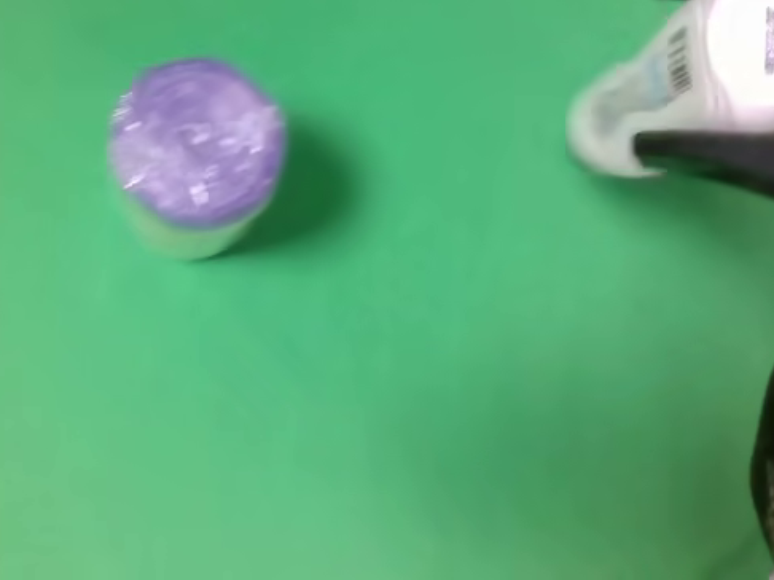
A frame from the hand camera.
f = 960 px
Query: How far is the bottle located at (717, 72) from where the fingertips are? (Unit: mm) Just the number.
Result: 216
